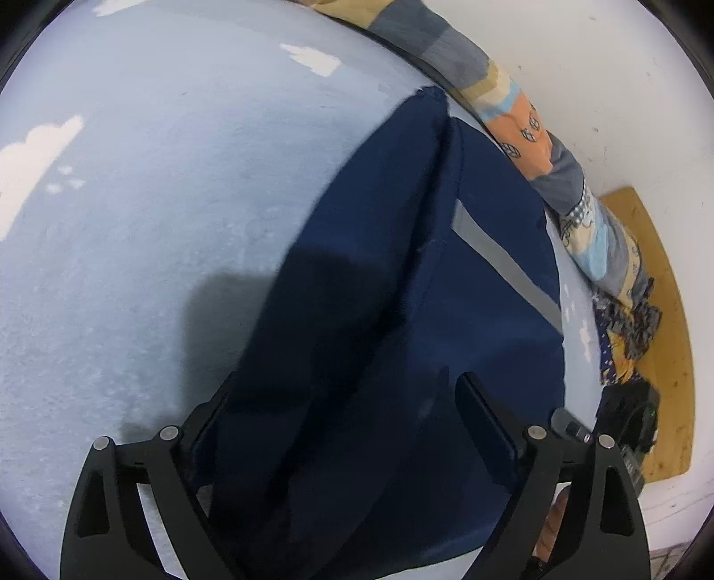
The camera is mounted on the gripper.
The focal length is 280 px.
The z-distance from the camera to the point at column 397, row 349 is 0.11 m.
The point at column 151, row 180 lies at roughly 0.10 m from the camera.
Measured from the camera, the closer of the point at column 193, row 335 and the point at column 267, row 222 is the point at column 193, row 335.
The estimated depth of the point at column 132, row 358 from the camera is 0.08 m.
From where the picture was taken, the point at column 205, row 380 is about 0.10 m away.
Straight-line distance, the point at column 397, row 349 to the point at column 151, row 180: 0.14 m.
